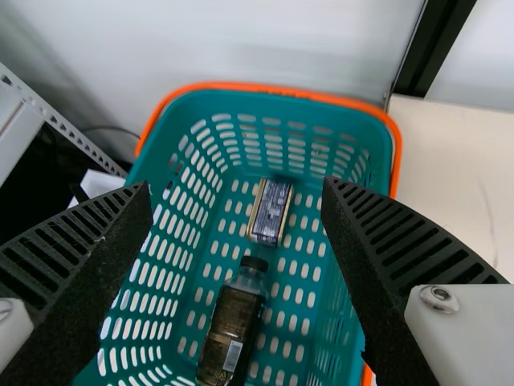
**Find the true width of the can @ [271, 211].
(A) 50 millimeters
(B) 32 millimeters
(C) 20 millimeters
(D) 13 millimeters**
A

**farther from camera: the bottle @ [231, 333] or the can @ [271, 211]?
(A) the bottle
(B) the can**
B

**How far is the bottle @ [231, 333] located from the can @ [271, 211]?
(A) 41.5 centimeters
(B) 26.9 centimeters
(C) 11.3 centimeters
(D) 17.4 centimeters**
D

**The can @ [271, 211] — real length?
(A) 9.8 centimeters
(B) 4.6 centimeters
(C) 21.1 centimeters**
A

